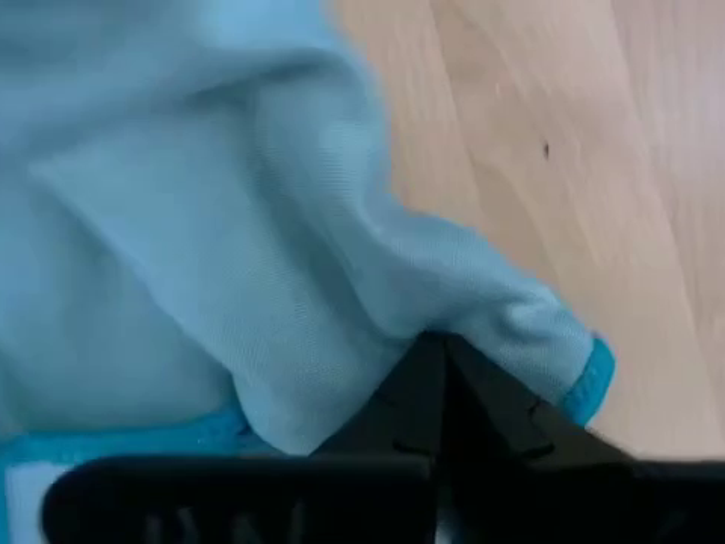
The distance between the lens and the spot at pixel 397,67 is 100 millimeters.
The distance between the camera and the pale blue towel @ 210,227 comes out to 98 millimeters.
distance from the spot at pixel 114,135 to the pale blue towel @ 210,227 is roughly 25 millimeters
The estimated depth of the spot at pixel 114,135 from the camera is 97 millimeters.
Relative to the camera, the spot at pixel 348,346 sits at a depth of 99 millimeters.
A string stretched from the spot at pixel 320,121 to the spot at pixel 397,67 would measure 21 millimeters.
